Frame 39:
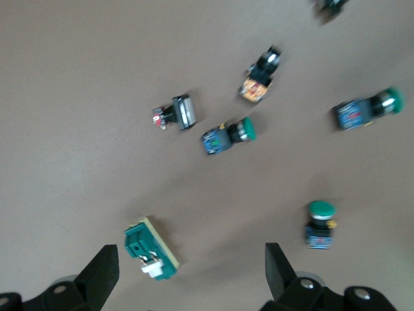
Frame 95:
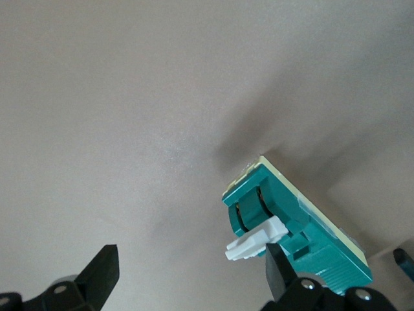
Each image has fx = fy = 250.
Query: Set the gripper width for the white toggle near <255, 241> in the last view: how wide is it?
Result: Roughly 15mm.
